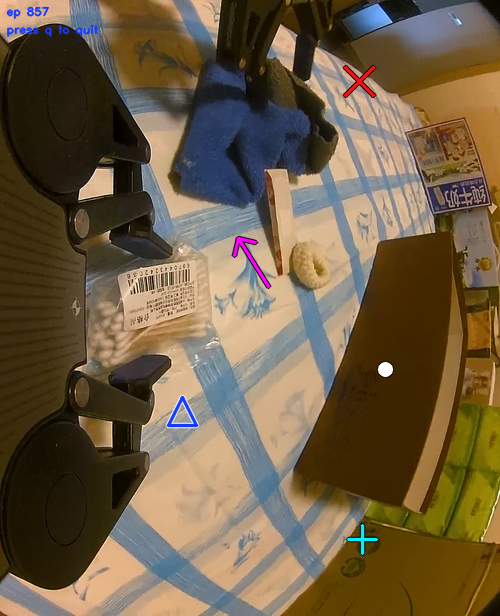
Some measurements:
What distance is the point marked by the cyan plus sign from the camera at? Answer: Approx. 33 centimetres.
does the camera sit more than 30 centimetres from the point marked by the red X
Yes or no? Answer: Yes.
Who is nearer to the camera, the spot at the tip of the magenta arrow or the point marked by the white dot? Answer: The spot at the tip of the magenta arrow.
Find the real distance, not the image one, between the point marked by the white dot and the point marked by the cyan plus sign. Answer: Approx. 34 centimetres.
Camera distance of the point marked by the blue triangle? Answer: Approx. 18 centimetres.
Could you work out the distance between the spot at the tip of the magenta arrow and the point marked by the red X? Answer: Approx. 60 centimetres.
